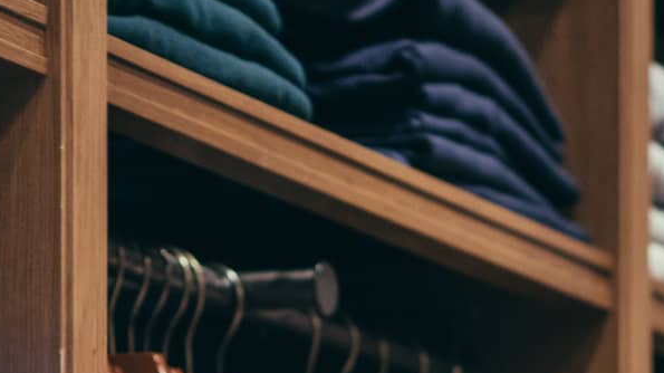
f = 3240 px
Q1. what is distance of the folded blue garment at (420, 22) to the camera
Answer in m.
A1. Estimated at 2.988 meters.

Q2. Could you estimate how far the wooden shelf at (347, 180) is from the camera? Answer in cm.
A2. Looks like 277.9 centimeters.

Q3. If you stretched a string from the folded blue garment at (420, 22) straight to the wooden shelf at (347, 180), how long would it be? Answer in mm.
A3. 278 millimeters

